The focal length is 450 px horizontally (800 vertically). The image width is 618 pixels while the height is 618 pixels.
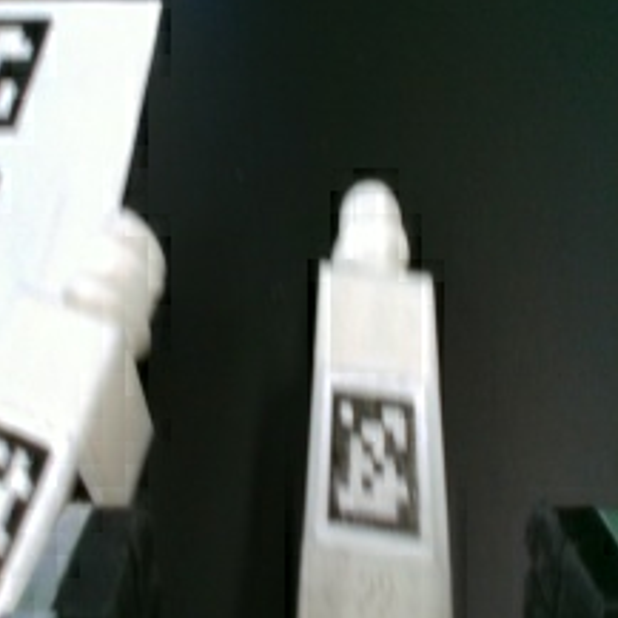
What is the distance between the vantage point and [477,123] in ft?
0.608

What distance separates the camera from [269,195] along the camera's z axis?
6.66 inches

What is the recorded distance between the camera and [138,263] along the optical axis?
0.128m

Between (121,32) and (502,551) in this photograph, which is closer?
(502,551)

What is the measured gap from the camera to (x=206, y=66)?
0.195m

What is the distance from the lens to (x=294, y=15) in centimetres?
21.1

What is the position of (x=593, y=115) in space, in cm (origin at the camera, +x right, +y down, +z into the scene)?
(12.0, -4.6, 18.9)

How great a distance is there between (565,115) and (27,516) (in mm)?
203

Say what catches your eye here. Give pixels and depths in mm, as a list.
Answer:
- leg [374, 385]: 105 mm

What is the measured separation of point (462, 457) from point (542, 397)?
1.17 inches

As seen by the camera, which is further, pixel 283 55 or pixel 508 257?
pixel 283 55

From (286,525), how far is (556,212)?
4.76 inches

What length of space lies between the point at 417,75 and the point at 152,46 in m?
0.117

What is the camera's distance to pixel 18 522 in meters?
0.093

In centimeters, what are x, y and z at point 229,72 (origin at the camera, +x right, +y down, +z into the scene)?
(-3.5, -5.8, 19.5)

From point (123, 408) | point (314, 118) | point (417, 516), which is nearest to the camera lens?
point (417, 516)

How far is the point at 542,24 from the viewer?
0.212m

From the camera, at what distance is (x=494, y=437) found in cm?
13.6
